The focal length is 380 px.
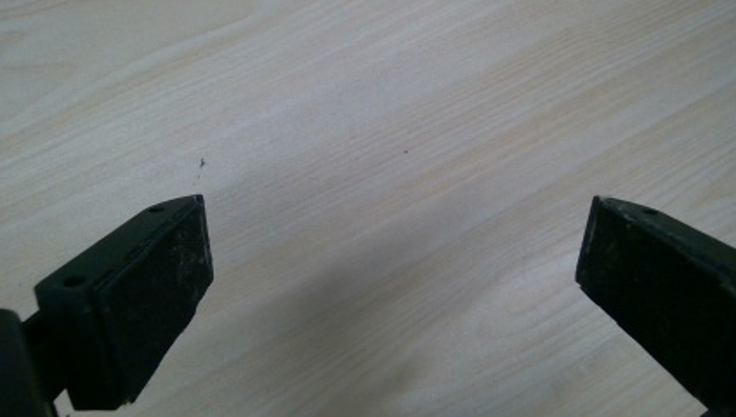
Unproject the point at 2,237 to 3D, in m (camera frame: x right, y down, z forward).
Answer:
(-0.133, 0.010, 0.136)

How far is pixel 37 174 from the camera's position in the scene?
142 millimetres

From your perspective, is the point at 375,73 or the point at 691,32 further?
the point at 691,32

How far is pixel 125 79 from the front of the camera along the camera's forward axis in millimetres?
152

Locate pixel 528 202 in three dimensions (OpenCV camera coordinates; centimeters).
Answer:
(6.7, -0.3, 15.7)

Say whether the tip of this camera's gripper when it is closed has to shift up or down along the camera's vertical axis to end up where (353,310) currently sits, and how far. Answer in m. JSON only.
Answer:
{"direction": "down", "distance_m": 0.036}

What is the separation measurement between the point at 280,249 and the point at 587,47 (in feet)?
0.545

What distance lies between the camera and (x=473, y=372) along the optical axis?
142 millimetres

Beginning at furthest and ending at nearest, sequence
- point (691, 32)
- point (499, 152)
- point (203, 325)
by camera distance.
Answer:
point (691, 32)
point (499, 152)
point (203, 325)

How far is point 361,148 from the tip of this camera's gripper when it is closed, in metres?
0.052

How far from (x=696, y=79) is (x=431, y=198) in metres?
0.144

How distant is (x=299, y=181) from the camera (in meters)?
0.150

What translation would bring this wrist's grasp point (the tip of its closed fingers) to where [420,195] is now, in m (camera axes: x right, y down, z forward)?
(0.012, -0.007, 0.042)

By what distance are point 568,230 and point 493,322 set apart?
1.98 inches

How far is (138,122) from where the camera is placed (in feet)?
0.488

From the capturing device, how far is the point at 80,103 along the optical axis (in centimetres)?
14.8

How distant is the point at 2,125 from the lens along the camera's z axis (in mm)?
144

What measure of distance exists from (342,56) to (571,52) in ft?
0.348

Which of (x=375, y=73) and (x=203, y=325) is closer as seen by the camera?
(x=203, y=325)

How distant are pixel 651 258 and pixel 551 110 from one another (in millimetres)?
112

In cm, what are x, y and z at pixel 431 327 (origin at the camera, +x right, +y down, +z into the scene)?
(2.4, 4.5, 14.4)

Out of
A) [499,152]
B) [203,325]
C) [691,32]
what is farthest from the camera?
[691,32]

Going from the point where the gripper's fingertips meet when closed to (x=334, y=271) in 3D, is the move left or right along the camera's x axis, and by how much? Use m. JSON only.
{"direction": "left", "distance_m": 0.023}

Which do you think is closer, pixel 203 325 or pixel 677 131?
pixel 203 325

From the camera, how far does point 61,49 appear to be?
152 millimetres

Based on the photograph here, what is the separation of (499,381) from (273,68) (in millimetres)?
154

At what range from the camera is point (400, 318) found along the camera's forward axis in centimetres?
14.3
